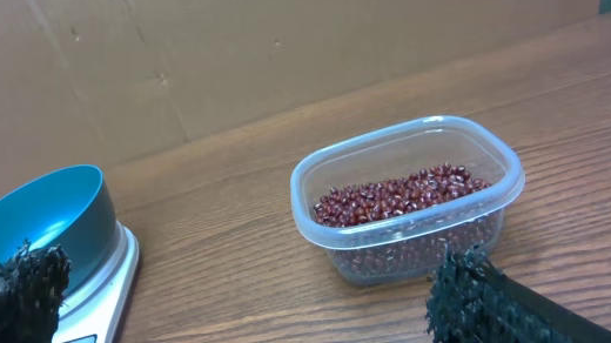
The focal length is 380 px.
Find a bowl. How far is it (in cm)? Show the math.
Location: (391, 249)
Opposite edges: (303, 234), (519, 162)
Apparent span = √((519 − 303)² + (234 − 162)²) = 228 px
Real span ≈ 15.0 cm
Distance from the camera = focal length × real span / apparent span = 380 × 15.0 / 228 = 25.0 cm
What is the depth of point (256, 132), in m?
0.60
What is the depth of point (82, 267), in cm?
34.0
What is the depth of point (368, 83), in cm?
61.2
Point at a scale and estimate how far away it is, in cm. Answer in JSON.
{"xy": [91, 309], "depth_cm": 34.1}
